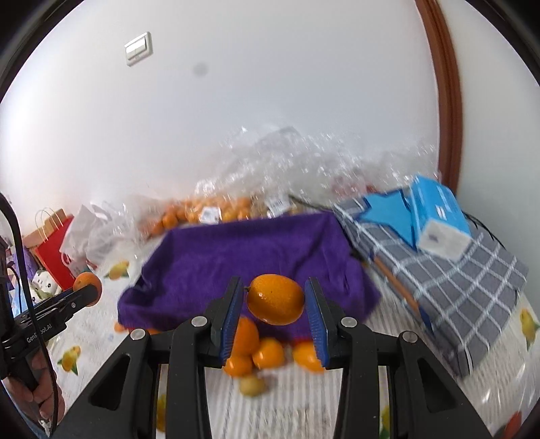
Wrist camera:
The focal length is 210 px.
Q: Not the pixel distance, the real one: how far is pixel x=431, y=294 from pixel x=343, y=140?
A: 36 centimetres.
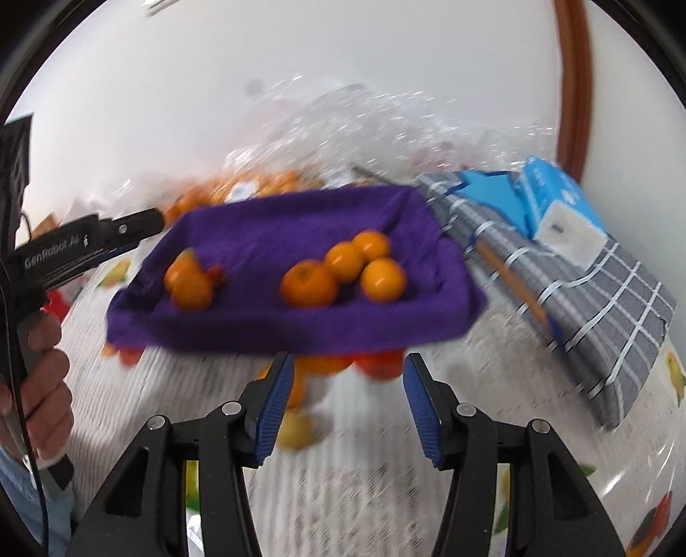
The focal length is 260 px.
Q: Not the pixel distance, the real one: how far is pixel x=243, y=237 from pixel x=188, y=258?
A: 8 centimetres.
